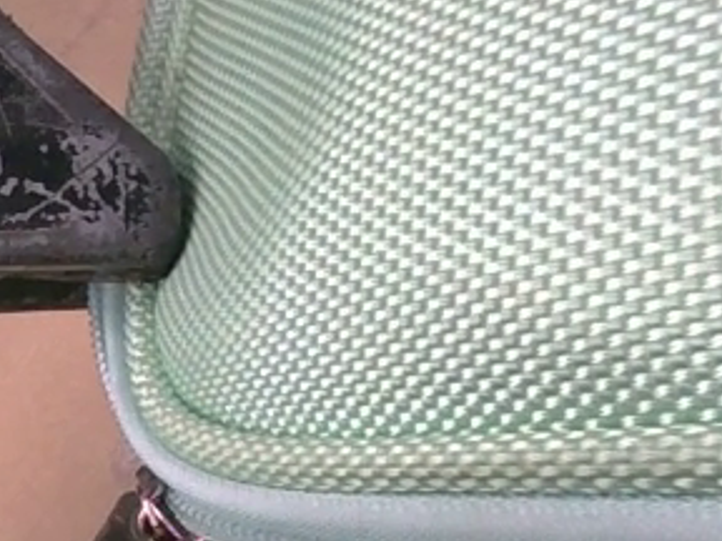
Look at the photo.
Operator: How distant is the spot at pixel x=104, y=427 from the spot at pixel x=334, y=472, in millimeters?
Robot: 189mm
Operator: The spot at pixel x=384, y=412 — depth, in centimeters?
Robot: 9.2cm
